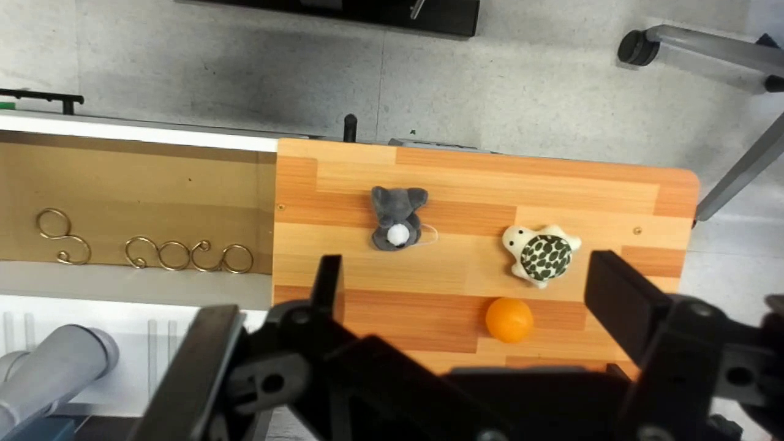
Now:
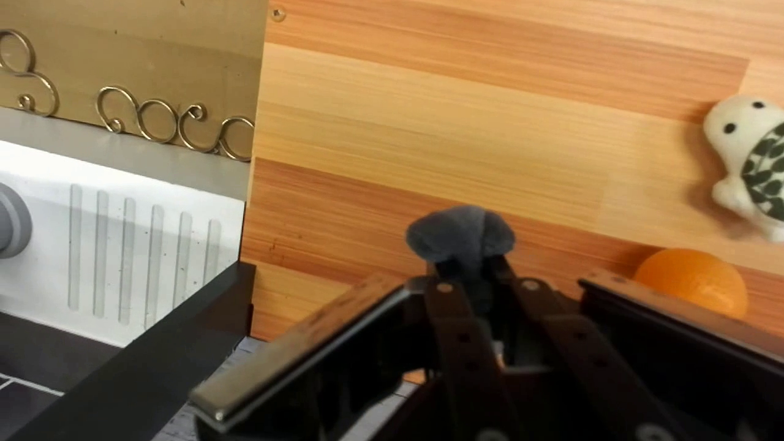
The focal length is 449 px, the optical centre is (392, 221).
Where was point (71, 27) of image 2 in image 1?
[101, 202]
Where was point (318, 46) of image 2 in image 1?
[305, 220]
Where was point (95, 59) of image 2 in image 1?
[121, 221]
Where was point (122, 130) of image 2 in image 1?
[145, 265]
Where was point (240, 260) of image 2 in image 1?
hidden
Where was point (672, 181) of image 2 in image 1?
[495, 264]
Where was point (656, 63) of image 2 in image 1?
[477, 212]
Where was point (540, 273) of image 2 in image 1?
[441, 320]
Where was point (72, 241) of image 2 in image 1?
[151, 354]
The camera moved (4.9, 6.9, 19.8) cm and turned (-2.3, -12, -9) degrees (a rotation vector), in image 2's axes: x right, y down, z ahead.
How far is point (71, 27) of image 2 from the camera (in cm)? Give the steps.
Same point in image 1: (101, 202)
Lens distortion: small
With the camera's turn undone = (101, 202) rotated by (2.3, 12, 9) degrees = (226, 153)
Disparity in x = 226 - 71 = 155 px
Pixels from centre = 226 - 392 = -166 px
Depth = (focal length * move right - pixels from centre * move ahead) / disparity = (449 * 4.9 - (-166) * 19.8) / 155 = (2200.1 - (-3286.8)) / 155 = 5486.9 / 155 = 35.4 cm
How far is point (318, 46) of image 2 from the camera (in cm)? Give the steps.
Same point in image 1: (305, 220)
Lens distortion: small
With the camera's turn undone = (305, 220) rotated by (2.3, 12, 9) degrees = (402, 196)
Disparity in y = 196 - 46 = 150 px
Pixels from centre = 196 - 221 = -25 px
Depth = (focal length * move down - pixels from centre * move ahead) / disparity = (449 * 6.9 - (-25) * 19.8) / 150 = (3098.1 - (-495)) / 150 = 3593.1 / 150 = 24.0 cm
